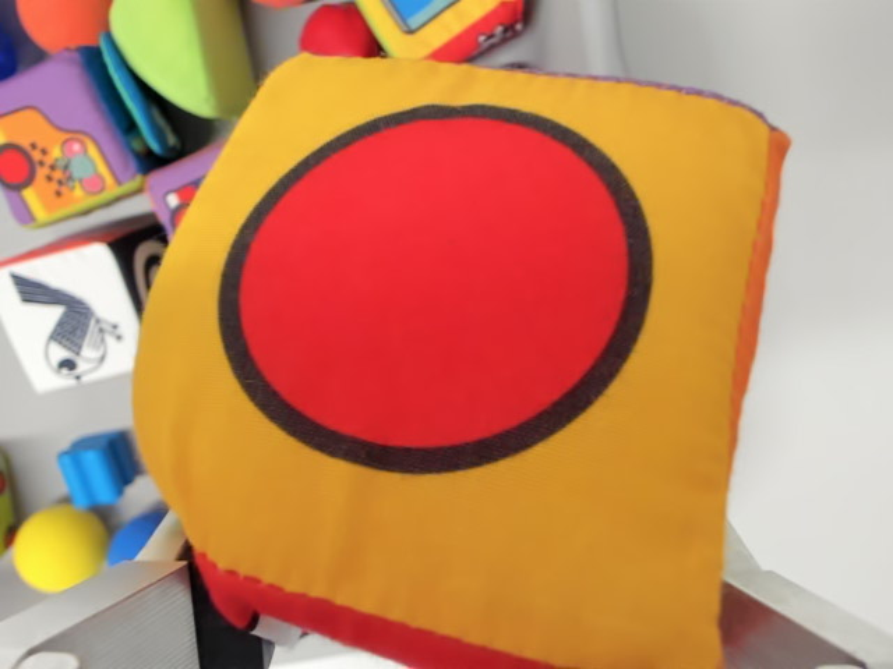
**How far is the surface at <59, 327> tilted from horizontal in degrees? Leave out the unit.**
1

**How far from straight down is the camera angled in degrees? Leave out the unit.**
18

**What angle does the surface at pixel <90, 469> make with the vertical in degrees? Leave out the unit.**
89

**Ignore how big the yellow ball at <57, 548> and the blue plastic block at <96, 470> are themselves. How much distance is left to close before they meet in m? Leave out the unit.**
0.010

